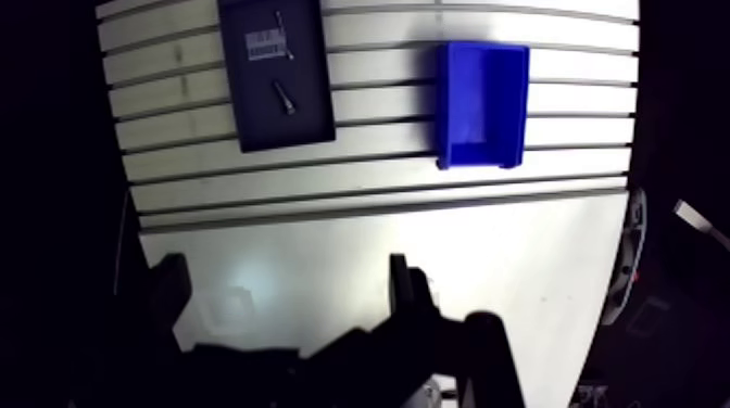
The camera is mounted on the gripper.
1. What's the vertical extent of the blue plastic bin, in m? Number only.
0.074
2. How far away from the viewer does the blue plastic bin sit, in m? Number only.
0.525
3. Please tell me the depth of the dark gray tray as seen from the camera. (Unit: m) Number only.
0.484
